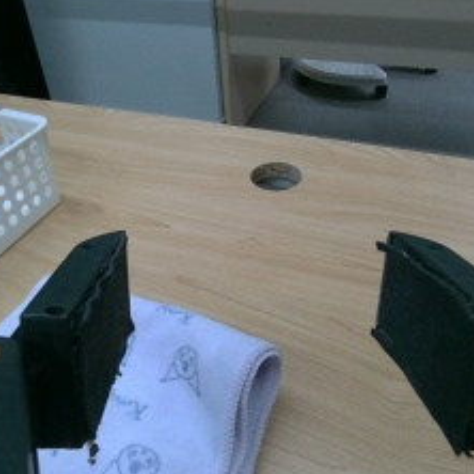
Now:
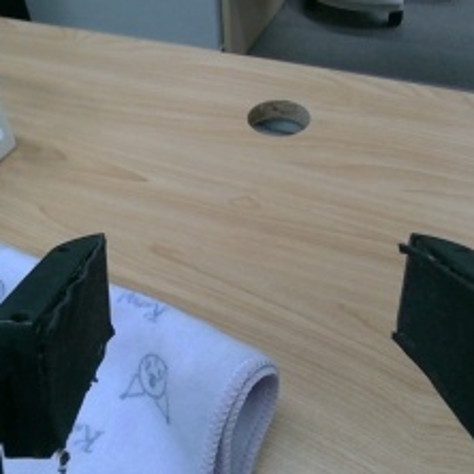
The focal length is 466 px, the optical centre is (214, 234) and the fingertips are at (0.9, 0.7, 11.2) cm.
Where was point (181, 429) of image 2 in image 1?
[209, 398]
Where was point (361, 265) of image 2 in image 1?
[346, 287]
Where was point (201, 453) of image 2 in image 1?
[225, 412]
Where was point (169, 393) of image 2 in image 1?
[199, 373]
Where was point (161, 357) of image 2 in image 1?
[192, 347]
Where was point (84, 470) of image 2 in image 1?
[135, 433]
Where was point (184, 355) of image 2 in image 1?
[210, 344]
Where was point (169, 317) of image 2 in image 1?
[197, 319]
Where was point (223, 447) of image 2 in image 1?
[241, 406]
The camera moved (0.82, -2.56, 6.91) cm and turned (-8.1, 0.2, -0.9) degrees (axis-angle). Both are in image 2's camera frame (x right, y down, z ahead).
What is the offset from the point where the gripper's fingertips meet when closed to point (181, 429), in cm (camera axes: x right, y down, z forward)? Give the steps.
In image 1: (209, 398)
Lens distortion: small
Without the rotation = (209, 398) rotated by (8.1, -0.2, 0.9) degrees = (206, 327)
Shift in y = 327 - 429 = -102 px
Pixels from centre = 327 - 234 = 93 px
Depth = (focal length × move down - pixels from centre × move ahead) / shift = (466 × (-2.56) - 93 × 6.91) / (-102) = (-1192.96 - 642.63) / (-102) = -1835.59 / (-102) = 18.0 cm
Right of the camera = (x - centre x) × depth / focal length = (181 - 214) × 18.0 / 466 = -1.3 cm
Down from the camera = (y - centre y) × depth / focal length = (429 - 234) × 18.0 / 466 = 7.5 cm
From the fingertips = (right, down, depth) - fingertips = (-1.3, 7.5, 18.0) - (0.9, 0.7, 11.2) = (-2.2, 6.8, 6.8) cm
Would closing now pinch that exact spot? no
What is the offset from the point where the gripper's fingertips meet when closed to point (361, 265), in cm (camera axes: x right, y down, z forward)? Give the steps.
In image 1: (346, 287)
Lens distortion: small
Without the rotation = (346, 287) rotated by (8.1, -0.2, 0.9) degrees = (343, 223)
Shift in y = 223 - 265 = -42 px
Pixels from centre = 223 - 234 = -11 px
Depth = (focal length × move down - pixels from centre × move ahead) / shift = (466 × (-2.56) - (-11) × 6.91) / (-42) = (-1192.96 - (-76.01)) / (-42) = -1116.95 / (-42) = 26.6 cm
Right of the camera = (x - centre x) × depth / focal length = (361 - 214) × 26.6 / 466 = 8.4 cm
Down from the camera = (y - centre y) × depth / focal length = (265 - 234) × 26.6 / 466 = 1.8 cm
From the fingertips = (right, down, depth) - fingertips = (8.4, 1.8, 26.6) - (0.9, 0.7, 11.2) = (7.5, 1.1, 15.4) cm
Would closing now pinch that exact spot? no
